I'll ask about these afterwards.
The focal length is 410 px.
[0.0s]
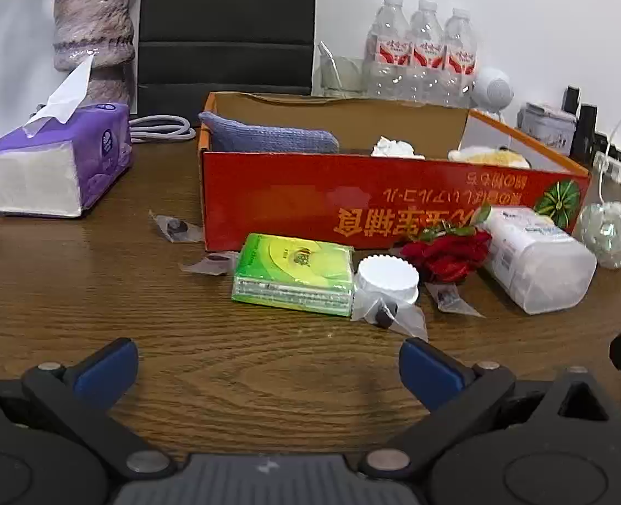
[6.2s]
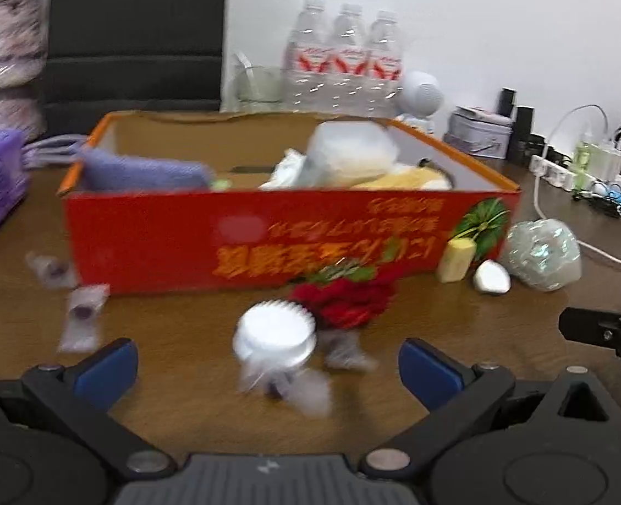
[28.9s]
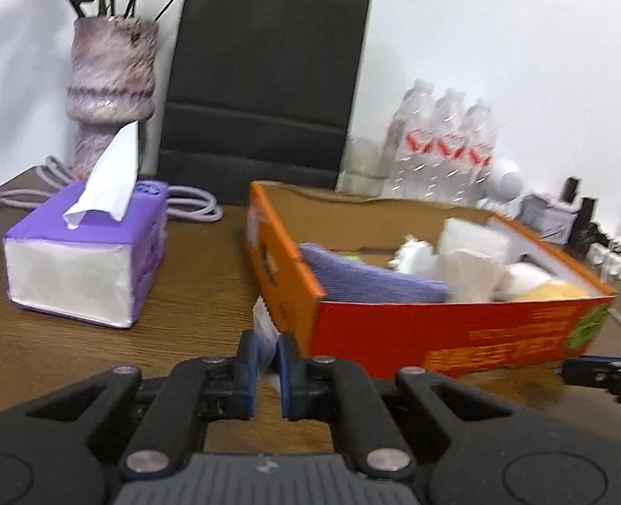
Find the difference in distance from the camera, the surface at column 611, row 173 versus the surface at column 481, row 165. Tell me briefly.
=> 12.8cm more distance.
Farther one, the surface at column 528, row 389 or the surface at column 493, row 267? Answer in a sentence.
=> My answer is the surface at column 493, row 267.
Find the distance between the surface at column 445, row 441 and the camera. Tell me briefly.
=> 6.8cm or so.
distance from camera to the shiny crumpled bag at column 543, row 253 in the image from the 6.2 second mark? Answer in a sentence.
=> It's roughly 28.4cm from the lens.
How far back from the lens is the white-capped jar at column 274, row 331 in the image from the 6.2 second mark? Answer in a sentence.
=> It's about 20.8cm away.
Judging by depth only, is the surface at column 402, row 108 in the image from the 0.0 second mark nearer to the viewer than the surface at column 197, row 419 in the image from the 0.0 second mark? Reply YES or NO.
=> NO
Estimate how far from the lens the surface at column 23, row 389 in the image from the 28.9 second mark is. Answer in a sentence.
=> Its depth is about 18.8cm.
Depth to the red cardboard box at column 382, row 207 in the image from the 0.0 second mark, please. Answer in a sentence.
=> I'd say 27.4cm.
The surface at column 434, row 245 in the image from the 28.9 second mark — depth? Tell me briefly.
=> Maybe 50.7cm.
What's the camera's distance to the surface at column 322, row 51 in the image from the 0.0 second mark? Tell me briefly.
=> Roughly 63.7cm from the viewpoint.
